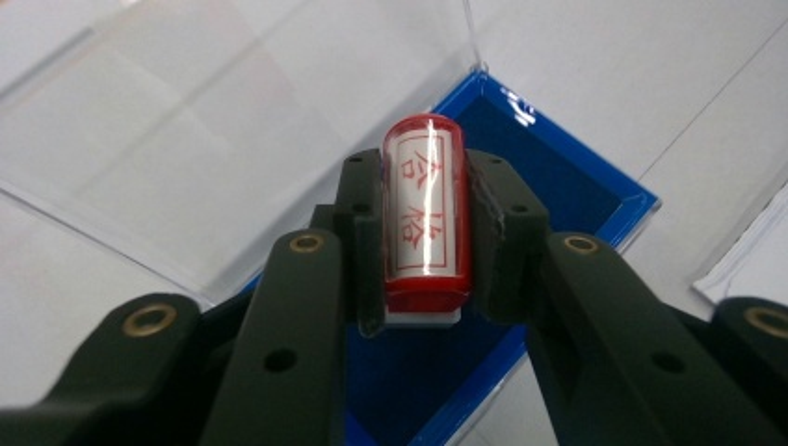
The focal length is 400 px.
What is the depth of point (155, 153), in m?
0.179
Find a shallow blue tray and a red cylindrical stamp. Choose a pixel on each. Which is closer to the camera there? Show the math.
Shallow blue tray: pixel (424, 374), depth ≈ 12.9 cm
Red cylindrical stamp: pixel (424, 175), depth ≈ 10.3 cm
Compare the depths: 10.3 < 12.9
Closer to the camera: red cylindrical stamp
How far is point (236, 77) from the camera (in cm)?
18.8
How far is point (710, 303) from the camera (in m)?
0.141
